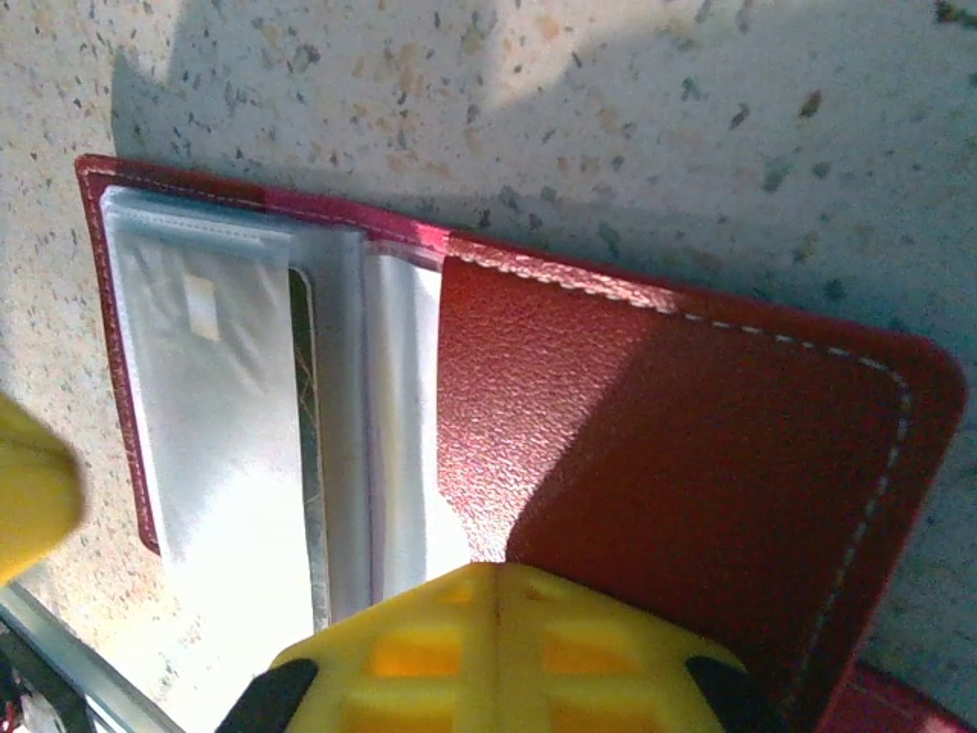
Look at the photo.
For a student exercise: find the displacement, in the gripper frame, from the fingertips to the red cover at column 713, row 458. I need it in meters. 0.024 m right, then 0.034 m up, then 0.012 m back
